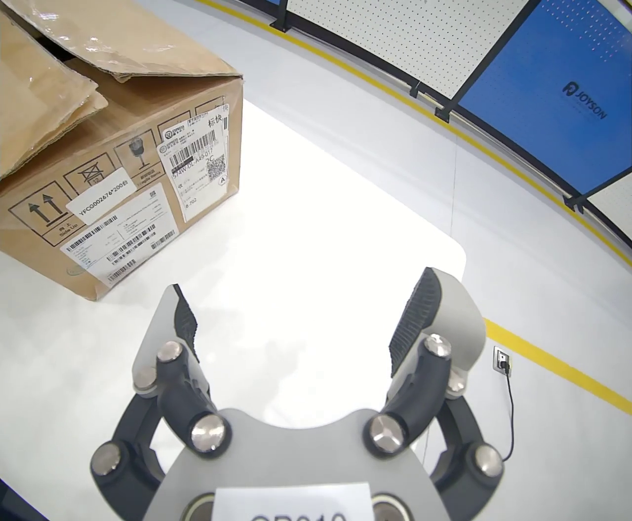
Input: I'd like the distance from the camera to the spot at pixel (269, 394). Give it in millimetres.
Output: 269 mm
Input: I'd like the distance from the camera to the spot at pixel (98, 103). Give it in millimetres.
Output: 136 mm
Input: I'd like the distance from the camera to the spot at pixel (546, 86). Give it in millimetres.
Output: 1475 mm
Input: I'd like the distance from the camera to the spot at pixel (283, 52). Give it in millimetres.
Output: 1667 mm
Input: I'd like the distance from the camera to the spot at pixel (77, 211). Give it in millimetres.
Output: 176 mm
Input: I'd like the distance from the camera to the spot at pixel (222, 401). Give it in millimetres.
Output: 256 mm
